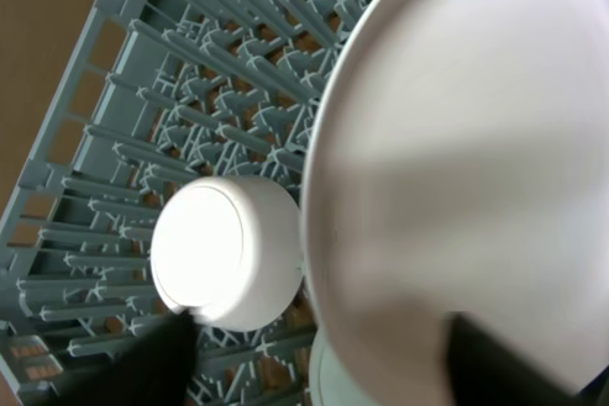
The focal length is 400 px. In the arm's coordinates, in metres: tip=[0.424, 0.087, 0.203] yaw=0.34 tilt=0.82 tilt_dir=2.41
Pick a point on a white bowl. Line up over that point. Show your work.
White bowl: at (225, 254)
Going straight down, the gripper lands at: (427, 308)
Gap right in the picture ≈ -0.128 m
Gap up in the picture ≈ 0.028 m
Picture right, in the arm's axes = (cos(yaw), sin(yaw)) = (cos(0.34), sin(0.34)) = (0.943, 0.333)
Picture up, in the arm's axes = (-sin(yaw), cos(yaw)) = (-0.333, 0.943)
Move = gap right · picture right + gap up · picture up = -0.128 · (0.943, 0.333) + 0.028 · (-0.333, 0.943) = (-0.130, -0.016) m
New position = tip + move = (0.424, 0.087) + (-0.130, -0.016) = (0.294, 0.071) m
Distance to move = √((-0.130)² + (-0.016)²) = 0.131 m
Lined up already (within 0.02 m)? 0.131 ≥ 0.02, so no
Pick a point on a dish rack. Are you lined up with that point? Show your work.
Dish rack: at (232, 30)
Going straight down, the gripper lands at: (427, 308)
Gap right in the picture ≈ -0.215 m
Gap up in the picture ≈ 0.274 m
Picture right, in the arm's axes = (cos(yaw), sin(yaw)) = (cos(0.34), sin(0.34)) = (0.943, 0.333)
Picture up, in the arm's axes = (-sin(yaw), cos(yaw)) = (-0.333, 0.943)
Move = gap right · picture right + gap up · picture up = -0.215 · (0.943, 0.333) + 0.274 · (-0.333, 0.943) = (-0.294, 0.187) m
New position = tip + move = (0.424, 0.087) + (-0.294, 0.187) = (0.130, 0.274) m
Distance to move = √((-0.294)² + 0.187²) = 0.348 m
Lined up (within 0.02 m)? 0.348 ≥ 0.02, so no
